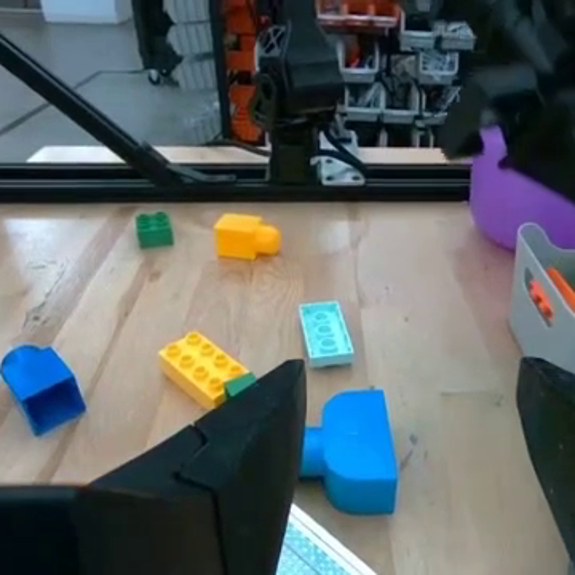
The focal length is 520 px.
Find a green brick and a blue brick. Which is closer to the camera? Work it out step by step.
Green brick: pixel (154, 222), depth ~ 50.5 cm
Blue brick: pixel (35, 374), depth ~ 31.4 cm
Comparison: 31.4 < 50.5
Answer: blue brick
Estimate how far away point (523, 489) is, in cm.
29.4
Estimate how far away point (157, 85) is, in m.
3.660
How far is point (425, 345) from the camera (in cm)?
39.7
